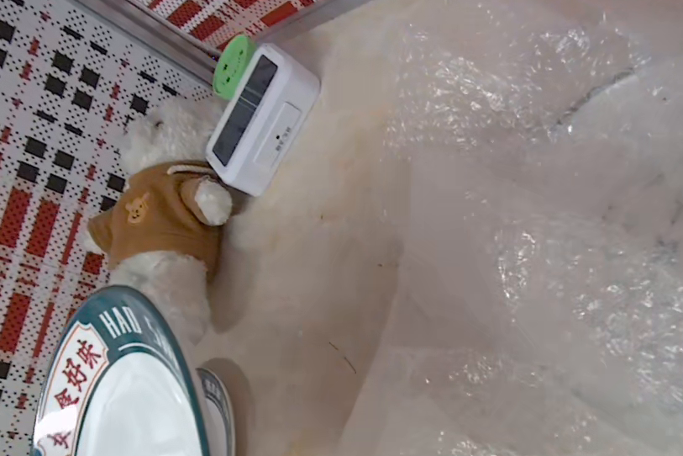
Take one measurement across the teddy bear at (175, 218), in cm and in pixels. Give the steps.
Physical size ≈ 12.6 cm
Edge pixels: (113, 206), (221, 227)
Size in the image = √((221 - 113)² + (227 - 206)²) = 110 px
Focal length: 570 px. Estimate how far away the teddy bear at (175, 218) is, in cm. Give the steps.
Depth = focal length × physical size / size in the image = 570 × 12.6 / 110 = 65.3 cm
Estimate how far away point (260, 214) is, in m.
0.60
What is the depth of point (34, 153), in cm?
71.4
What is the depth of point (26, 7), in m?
0.70
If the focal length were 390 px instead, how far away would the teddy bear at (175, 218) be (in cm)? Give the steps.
Depth = focal length × physical size / size in the image = 390 × 12.6 / 110 = 44.7 cm
